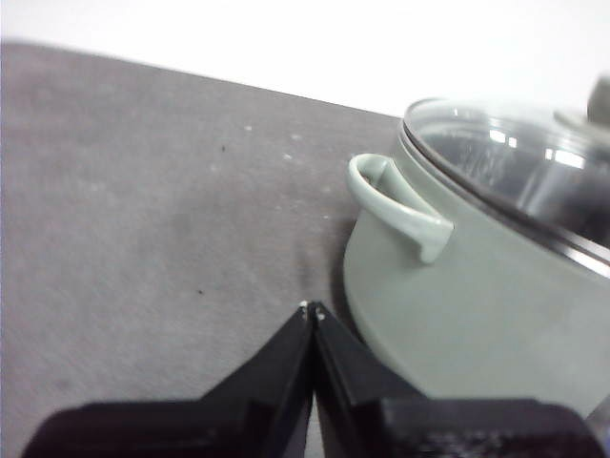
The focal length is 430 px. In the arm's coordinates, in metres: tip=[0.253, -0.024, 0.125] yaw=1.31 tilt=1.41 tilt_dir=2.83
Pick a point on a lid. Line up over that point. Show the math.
Lid: at (498, 155)
Where the gripper would land: below the image
Gap right in the image: about 0.156 m
Gap up in the image: about 0.233 m
Image right, in the arm's axes = (cos(yaw), sin(yaw)) = (cos(1.31), sin(1.31)) = (0.258, 0.966)
Image up, in the arm's axes = (-sin(yaw), cos(yaw)) = (-0.966, 0.258)
Move = gap right * image right + gap up * image up = 0.156 * (0.258, 0.966) + 0.233 * (-0.966, 0.258) = (-0.185, 0.211) m
New position = tip + move = (0.253, -0.024) + (-0.185, 0.211) = (0.068, 0.187) m
Distance to move = sqrt((-0.185)^2 + 0.211^2) = 0.281 m
Already lined up (within 0.02 m)? 0.281 >= 0.02, so no
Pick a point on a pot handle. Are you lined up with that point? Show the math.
Pot handle: at (407, 214)
Where the gripper would land: below the image
Gap right in the image: about 0.045 m
Gap up in the image: about 0.079 m
Image right, in the arm's axes = (cos(yaw), sin(yaw)) = (cos(1.31), sin(1.31)) = (0.258, 0.966)
Image up, in the arm's axes = (-sin(yaw), cos(yaw)) = (-0.966, 0.258)
Move = gap right * image right + gap up * image up = 0.045 * (0.258, 0.966) + 0.079 * (-0.966, 0.258) = (-0.065, 0.064) m
New position = tip + move = (0.253, -0.024) + (-0.065, 0.064) = (0.188, 0.040) m
Distance to move = sqrt((-0.065)^2 + 0.064^2) = 0.091 m
Lined up (within 0.02 m)? 0.091 >= 0.02, so no
